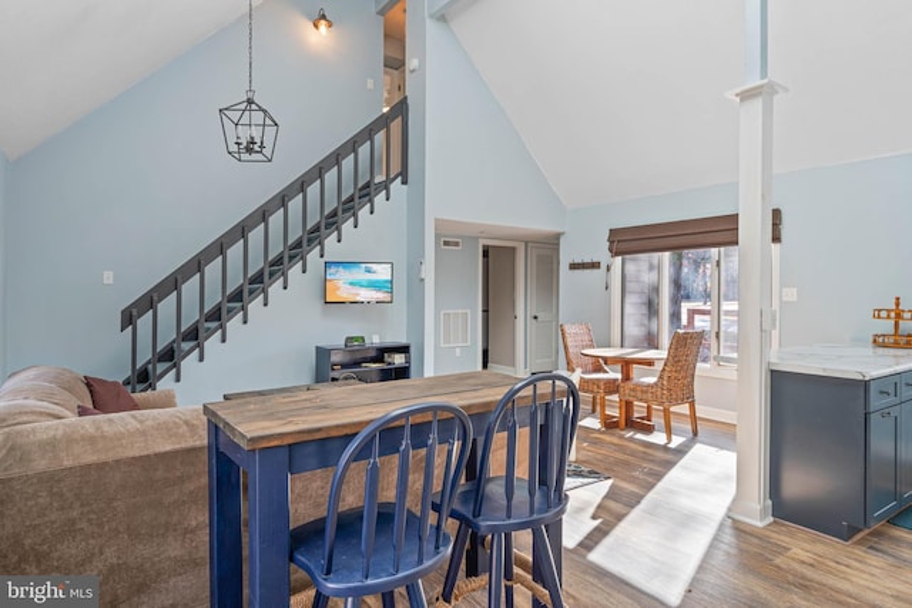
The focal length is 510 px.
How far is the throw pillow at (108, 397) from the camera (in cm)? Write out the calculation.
Opposite edges: (83, 376), (138, 409)
True size ≈ 34.7 cm
Apparent size = sqrt((138 - 83)^2 + (409 - 376)^2) = 64 px
Distance from the camera = focal length * true size / apparent size = 510 * 34.7 / 64 = 276.5 cm
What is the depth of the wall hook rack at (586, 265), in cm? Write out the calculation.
Opposite edges: (568, 266), (601, 265)
True size ≈ 42.1 cm
Apparent size = sqrt((601 - 568)^2 + (266 - 265)^2) = 33 px
Distance from the camera = focal length * true size / apparent size = 510 * 42.1 / 33 = 650.6 cm
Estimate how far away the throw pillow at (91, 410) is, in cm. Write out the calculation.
Opposite edges: (77, 413), (102, 411)
True size ≈ 10.2 cm
Apparent size = sqrt((102 - 77)^2 + (413 - 411)^2) = 25 px
Distance from the camera = focal length * true size / apparent size = 510 * 10.2 / 25 = 208.1 cm
